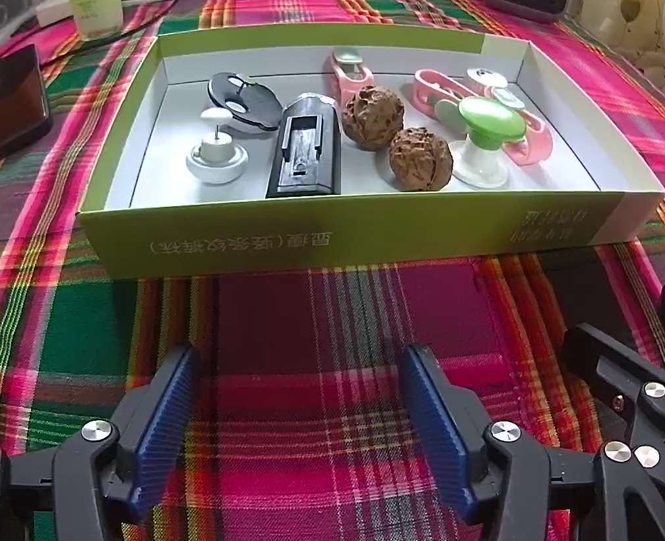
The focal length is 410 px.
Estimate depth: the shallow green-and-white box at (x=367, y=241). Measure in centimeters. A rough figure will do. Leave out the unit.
14
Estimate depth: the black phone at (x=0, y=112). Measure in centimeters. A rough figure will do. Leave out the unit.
19
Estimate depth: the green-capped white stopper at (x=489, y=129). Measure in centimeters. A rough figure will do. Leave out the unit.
16
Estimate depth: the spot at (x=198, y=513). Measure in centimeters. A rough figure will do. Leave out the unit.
10
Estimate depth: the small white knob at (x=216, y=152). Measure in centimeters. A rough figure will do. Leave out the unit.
15
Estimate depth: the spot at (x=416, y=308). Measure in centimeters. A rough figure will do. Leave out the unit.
14
